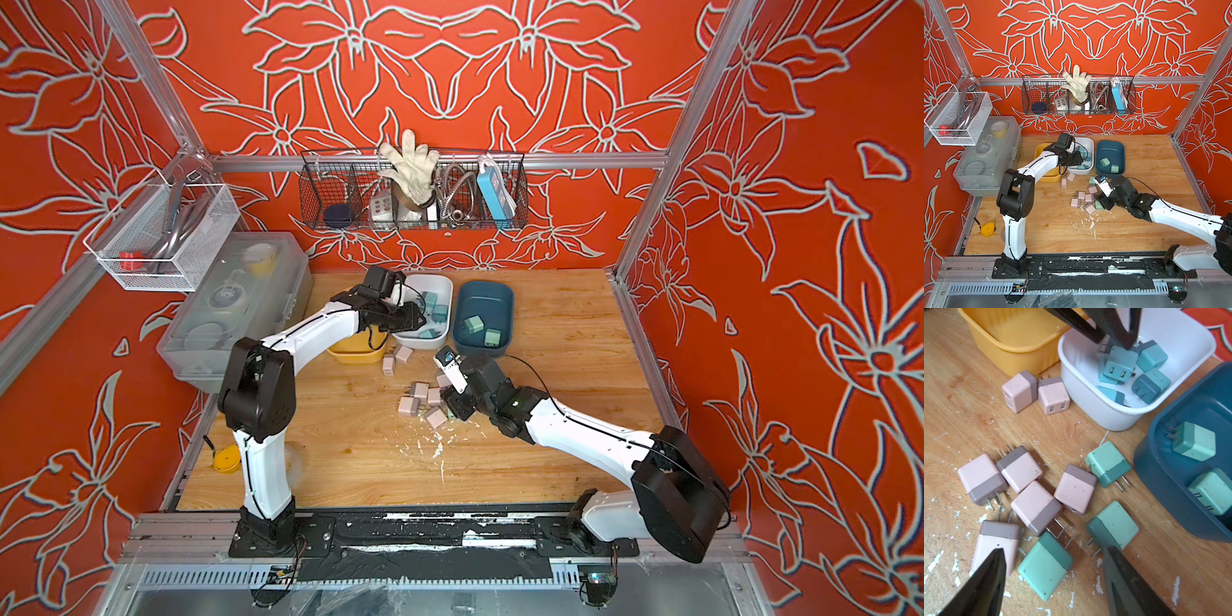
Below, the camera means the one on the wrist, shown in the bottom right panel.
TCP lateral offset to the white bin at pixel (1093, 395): Right: 50 mm
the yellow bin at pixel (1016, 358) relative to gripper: Left: 56 mm, up: 96 mm, forward: 218 mm
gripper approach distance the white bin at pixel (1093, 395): 175 mm
